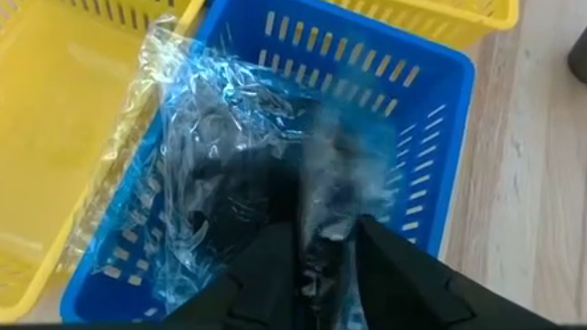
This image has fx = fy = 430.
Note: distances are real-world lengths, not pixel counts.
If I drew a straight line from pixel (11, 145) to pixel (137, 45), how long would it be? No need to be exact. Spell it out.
eight centimetres
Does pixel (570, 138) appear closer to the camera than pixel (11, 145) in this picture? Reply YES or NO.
NO
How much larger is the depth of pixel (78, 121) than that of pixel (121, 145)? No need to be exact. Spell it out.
six centimetres
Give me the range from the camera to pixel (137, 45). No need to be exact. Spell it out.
twenty-two centimetres
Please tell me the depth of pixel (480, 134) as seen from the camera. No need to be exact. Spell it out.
twenty-four centimetres
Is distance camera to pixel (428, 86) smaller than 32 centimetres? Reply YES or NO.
YES
